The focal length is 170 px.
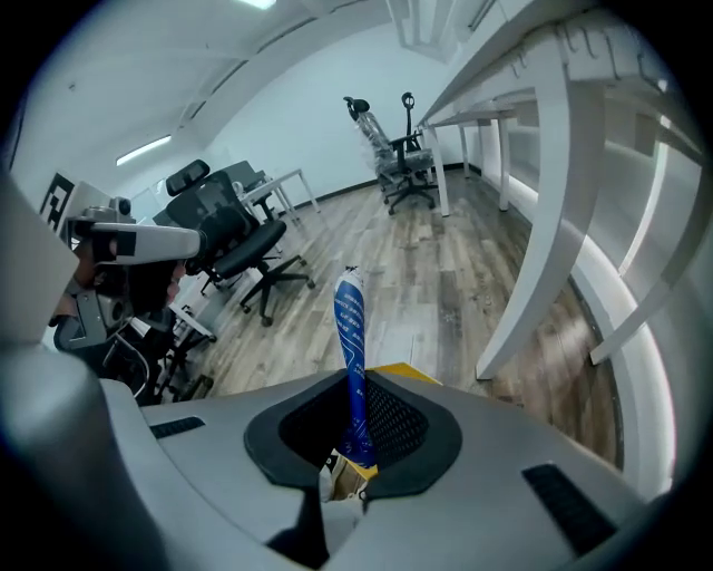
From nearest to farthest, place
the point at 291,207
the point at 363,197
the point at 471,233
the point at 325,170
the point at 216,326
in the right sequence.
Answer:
1. the point at 471,233
2. the point at 216,326
3. the point at 363,197
4. the point at 325,170
5. the point at 291,207

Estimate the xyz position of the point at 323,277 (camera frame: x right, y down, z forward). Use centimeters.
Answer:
(-23.9, -8.2, 119.0)

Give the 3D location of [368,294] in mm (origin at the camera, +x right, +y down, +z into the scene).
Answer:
(60, 35, 911)

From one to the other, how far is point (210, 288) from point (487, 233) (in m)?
3.401

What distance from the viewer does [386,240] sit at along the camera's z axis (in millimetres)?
1248

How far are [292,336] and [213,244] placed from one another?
89.1cm

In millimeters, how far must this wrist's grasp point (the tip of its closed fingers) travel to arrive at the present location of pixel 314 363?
703

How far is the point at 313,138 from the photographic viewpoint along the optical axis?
2.248 m

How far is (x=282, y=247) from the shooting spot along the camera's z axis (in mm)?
2012

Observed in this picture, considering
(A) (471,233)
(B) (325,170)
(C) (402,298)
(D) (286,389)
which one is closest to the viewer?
(D) (286,389)

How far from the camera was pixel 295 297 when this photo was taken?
1.135m

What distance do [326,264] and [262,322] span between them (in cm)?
62.7

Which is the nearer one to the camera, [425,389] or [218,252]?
[425,389]

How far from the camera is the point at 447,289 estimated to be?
0.747m

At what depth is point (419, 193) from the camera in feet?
4.731

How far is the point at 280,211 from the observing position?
3546 millimetres

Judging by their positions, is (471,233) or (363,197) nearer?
(471,233)

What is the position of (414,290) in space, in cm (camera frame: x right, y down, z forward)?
(28.8, 1.0, 81.6)

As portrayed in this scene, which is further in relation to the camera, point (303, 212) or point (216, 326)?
point (303, 212)

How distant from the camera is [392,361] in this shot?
610 mm

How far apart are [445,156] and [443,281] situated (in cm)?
253.8

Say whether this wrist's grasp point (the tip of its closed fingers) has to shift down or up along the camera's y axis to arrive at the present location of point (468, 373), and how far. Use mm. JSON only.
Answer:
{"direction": "down", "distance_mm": 234}

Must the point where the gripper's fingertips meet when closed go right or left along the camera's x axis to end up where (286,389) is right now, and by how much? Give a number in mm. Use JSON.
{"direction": "left", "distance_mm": 28}

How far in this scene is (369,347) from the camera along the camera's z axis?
68.9 centimetres

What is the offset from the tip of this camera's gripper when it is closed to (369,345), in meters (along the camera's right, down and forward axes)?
(0.059, 0.187, 0.589)

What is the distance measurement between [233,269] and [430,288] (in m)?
1.017

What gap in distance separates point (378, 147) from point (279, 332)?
5.314 ft
